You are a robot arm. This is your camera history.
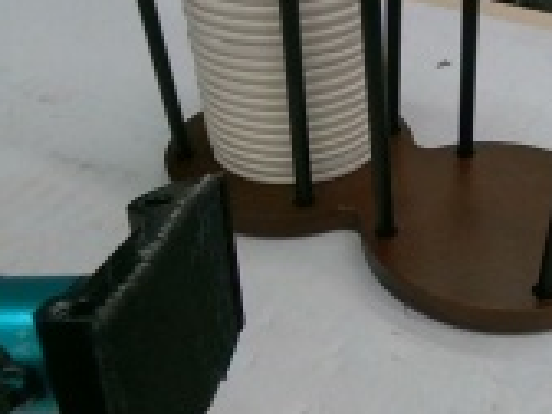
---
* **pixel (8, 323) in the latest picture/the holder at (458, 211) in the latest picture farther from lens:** the holder at (458, 211) in the latest picture
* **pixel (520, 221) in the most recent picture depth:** 26 cm
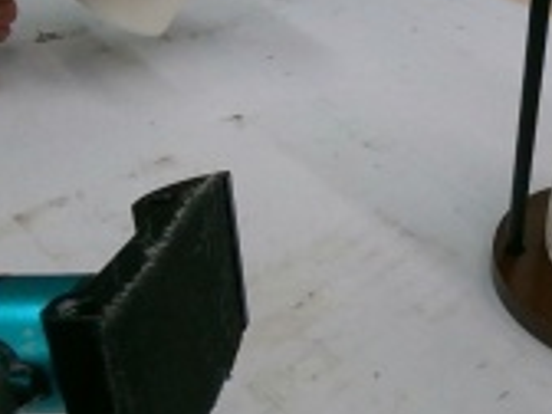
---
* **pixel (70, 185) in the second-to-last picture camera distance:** 33 cm
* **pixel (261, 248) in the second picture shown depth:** 31 cm
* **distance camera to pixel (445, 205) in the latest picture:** 32 cm
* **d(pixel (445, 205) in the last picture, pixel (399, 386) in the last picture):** 11 cm
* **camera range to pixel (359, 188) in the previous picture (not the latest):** 29 cm
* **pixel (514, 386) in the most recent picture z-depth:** 23 cm
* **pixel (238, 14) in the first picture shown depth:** 26 cm
